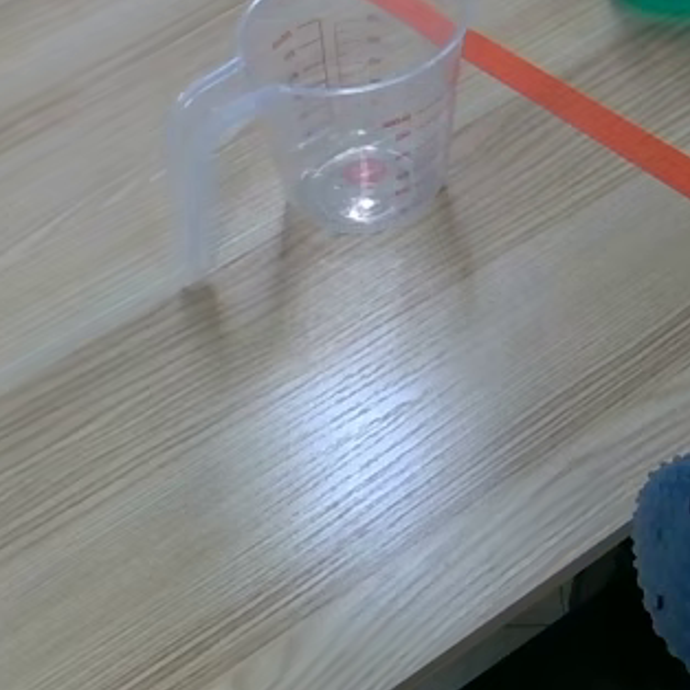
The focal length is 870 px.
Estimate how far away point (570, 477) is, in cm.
31.0
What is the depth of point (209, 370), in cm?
36.7
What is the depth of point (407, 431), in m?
0.333
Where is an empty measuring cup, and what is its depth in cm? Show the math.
Location: (352, 95)
Edges: (169, 131), (453, 101)
Span in pixels = √((453 − 169)² + (131 − 101)²) = 286 px
Actual span ≈ 11.4 cm
Distance from the camera = focal length × actual span / span in pixels = 870 × 11.4 / 286 = 34.7 cm
